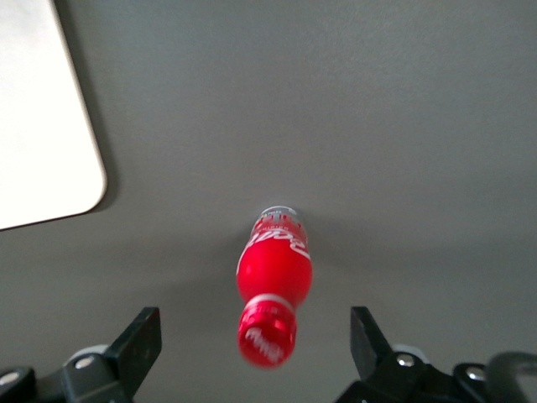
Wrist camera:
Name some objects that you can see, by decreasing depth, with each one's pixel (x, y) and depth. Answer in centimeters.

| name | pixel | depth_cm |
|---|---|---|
| white rectangular board | [51, 166] | 30.7 |
| red coca-cola bottle | [274, 271] | 19.0 |

